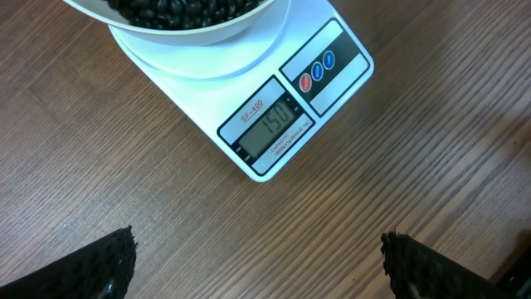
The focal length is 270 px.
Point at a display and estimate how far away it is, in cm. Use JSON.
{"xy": [270, 125], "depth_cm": 22.7}
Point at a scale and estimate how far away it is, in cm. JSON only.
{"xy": [260, 85], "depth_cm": 22.1}
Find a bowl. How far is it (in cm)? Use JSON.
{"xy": [202, 36], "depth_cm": 14.3}
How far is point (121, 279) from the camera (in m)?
0.086
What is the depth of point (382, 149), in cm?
26.3
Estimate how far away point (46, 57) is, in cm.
21.9
